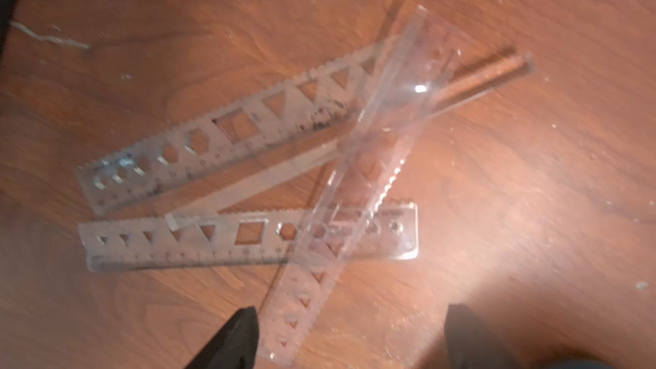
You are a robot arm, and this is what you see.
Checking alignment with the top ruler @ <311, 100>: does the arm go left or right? Left.
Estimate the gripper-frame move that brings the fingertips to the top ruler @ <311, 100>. 2.5 cm to the left, then 4.0 cm up, then 9.3 cm forward.
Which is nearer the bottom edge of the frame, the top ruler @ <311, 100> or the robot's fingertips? The robot's fingertips.
